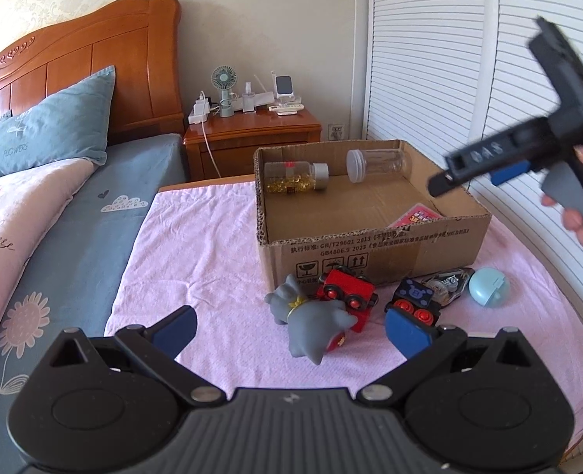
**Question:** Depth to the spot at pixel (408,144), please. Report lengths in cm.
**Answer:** 43.8cm

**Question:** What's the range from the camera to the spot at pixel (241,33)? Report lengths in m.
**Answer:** 1.015m

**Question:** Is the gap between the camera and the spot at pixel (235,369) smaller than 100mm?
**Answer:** no

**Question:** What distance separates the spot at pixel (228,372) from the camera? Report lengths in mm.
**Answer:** 229mm

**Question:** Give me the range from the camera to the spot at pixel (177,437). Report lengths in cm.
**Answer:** 4.3cm

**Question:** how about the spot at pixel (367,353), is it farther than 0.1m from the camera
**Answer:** yes

